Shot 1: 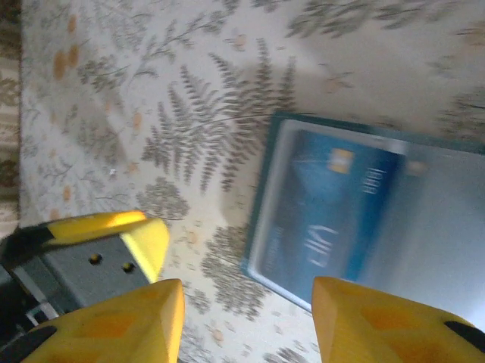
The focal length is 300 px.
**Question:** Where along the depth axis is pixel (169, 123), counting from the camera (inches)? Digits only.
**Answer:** 9.4

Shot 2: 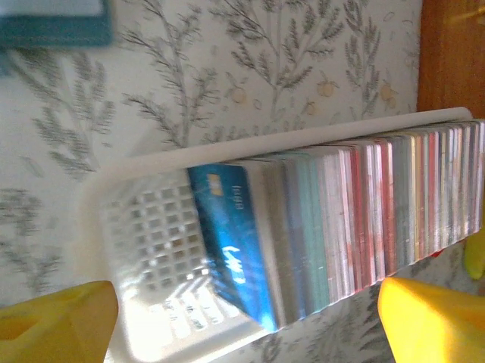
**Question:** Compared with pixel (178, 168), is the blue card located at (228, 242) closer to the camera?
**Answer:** No.

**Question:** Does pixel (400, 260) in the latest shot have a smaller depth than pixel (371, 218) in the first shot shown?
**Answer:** No.

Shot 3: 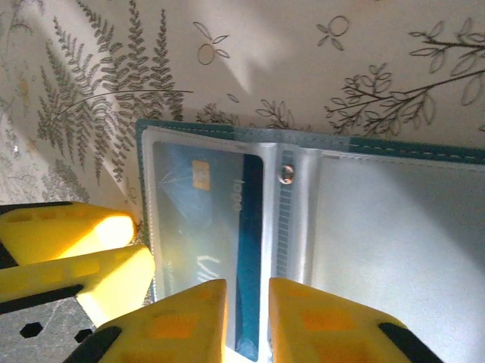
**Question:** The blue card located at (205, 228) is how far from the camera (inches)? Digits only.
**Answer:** 5.2

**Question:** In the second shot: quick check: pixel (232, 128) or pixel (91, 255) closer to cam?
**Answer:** pixel (91, 255)

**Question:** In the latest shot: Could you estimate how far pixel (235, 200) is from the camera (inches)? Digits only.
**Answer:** 4.6

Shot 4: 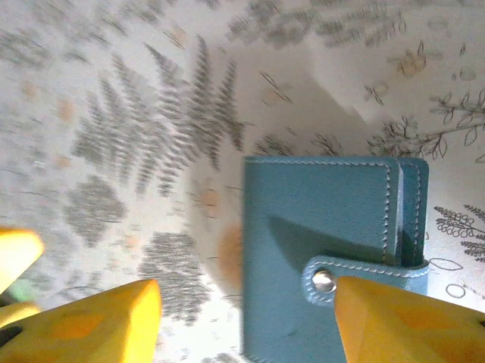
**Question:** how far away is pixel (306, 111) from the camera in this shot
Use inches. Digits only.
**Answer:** 5.7

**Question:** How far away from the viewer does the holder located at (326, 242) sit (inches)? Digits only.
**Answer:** 4.8

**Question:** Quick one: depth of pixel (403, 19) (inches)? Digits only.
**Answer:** 4.8

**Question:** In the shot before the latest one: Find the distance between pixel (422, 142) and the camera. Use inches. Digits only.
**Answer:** 3.2

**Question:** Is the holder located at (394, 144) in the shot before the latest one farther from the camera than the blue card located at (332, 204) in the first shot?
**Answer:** No.

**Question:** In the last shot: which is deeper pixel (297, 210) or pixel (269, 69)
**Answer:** pixel (269, 69)

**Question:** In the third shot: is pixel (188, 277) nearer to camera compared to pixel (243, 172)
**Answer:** No.

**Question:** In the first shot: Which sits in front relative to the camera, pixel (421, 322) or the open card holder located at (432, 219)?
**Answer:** pixel (421, 322)

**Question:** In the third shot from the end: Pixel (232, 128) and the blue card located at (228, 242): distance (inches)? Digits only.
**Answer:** 2.7

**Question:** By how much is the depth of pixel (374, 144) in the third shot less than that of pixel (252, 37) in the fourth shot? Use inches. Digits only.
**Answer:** 2.7

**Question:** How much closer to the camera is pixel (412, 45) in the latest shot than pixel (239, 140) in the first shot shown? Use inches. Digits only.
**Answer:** 2.9

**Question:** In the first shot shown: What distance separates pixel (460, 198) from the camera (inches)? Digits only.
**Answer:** 4.6

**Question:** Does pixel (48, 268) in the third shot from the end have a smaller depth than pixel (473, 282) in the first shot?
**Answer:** No.

